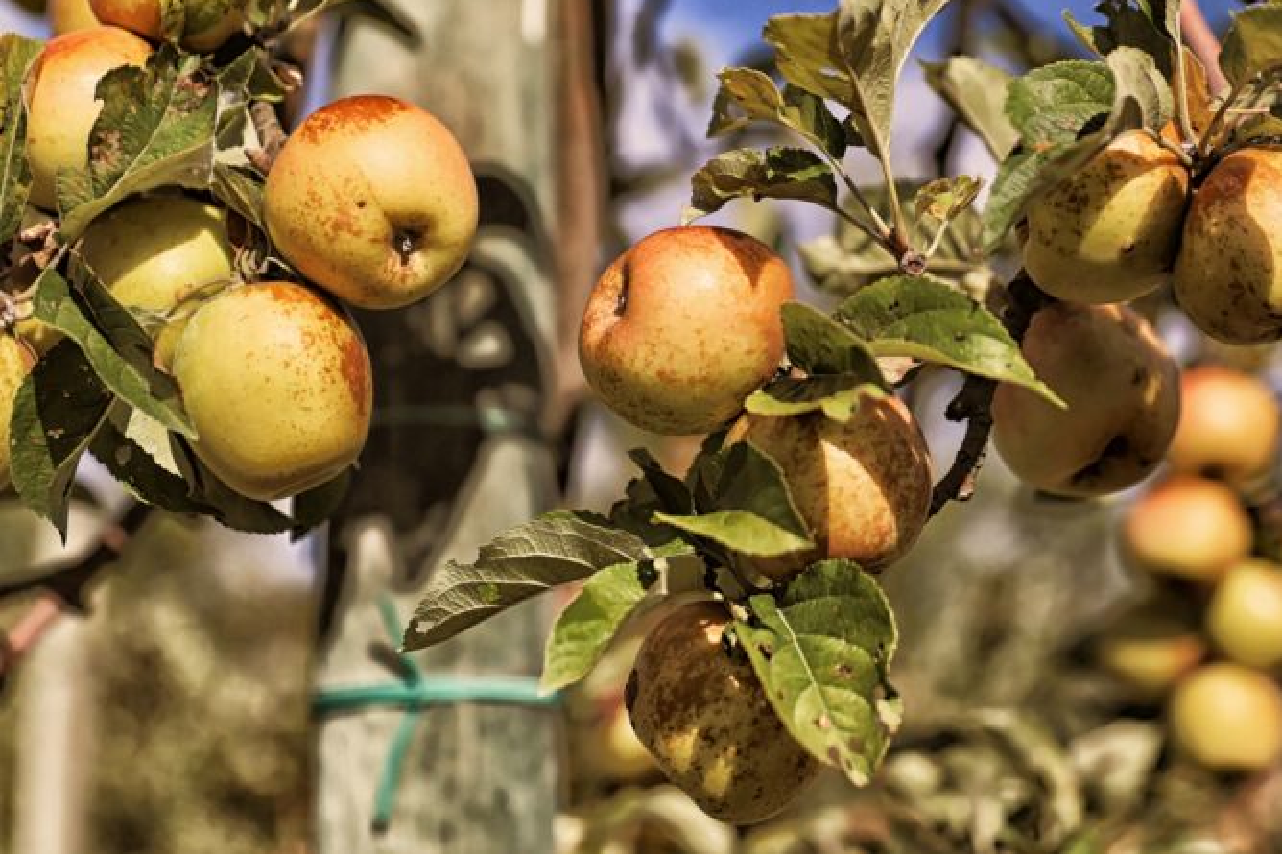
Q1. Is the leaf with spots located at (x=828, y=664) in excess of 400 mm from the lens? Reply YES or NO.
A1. YES

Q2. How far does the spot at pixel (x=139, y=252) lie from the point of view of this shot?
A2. Estimated at 915 mm.

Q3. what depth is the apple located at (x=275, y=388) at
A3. Roughly 878 mm.

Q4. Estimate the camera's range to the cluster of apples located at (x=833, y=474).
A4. It's 828 mm away.

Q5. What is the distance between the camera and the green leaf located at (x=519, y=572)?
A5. 841 mm or so.

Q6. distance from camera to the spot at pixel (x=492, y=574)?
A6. It's roughly 841 mm from the lens.

